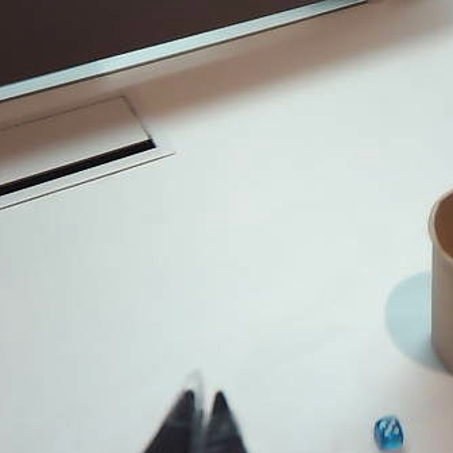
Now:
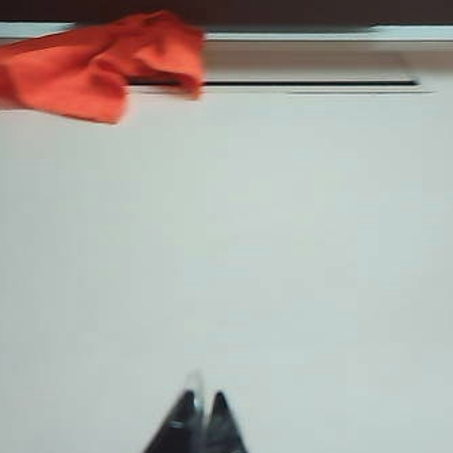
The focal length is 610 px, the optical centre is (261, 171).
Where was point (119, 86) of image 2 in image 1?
out of view
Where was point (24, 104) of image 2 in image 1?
out of view
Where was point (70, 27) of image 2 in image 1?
out of view
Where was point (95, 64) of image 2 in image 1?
out of view
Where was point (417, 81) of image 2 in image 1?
[151, 140]
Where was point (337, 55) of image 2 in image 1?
[54, 118]
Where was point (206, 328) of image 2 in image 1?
out of view
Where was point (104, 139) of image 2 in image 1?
out of view
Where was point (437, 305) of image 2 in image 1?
out of view
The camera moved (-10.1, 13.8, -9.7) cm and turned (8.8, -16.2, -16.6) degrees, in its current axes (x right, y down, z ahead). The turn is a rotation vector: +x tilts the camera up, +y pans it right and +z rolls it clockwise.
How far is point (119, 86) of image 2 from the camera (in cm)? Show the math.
In image 1: out of view, so can't triangulate
Estimated depth ≈ 55.0 cm
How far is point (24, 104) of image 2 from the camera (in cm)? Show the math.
In image 1: out of view, so can't triangulate
Estimated depth ≈ 53.7 cm
